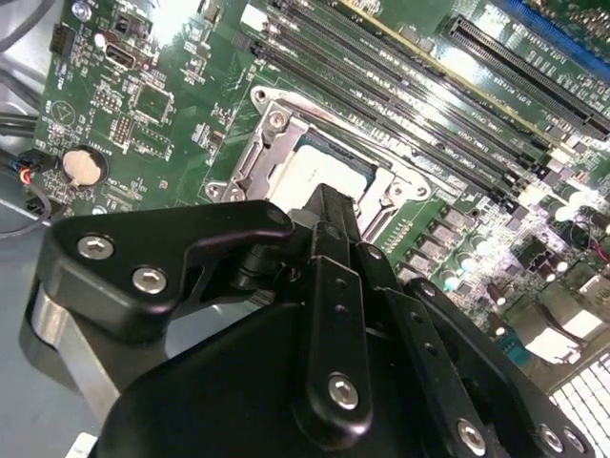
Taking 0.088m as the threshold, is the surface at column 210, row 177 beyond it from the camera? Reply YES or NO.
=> YES
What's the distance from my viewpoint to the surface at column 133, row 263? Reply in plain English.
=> Roughly 0.072m from the viewpoint.
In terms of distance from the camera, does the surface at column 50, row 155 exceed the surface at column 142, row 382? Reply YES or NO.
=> YES
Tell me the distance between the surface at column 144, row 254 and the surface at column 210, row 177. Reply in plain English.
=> It comes to 0.133m.
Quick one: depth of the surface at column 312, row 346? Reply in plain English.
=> The depth is 0.069m.
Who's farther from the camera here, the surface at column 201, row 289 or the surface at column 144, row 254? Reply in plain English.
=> The surface at column 201, row 289 is further away.
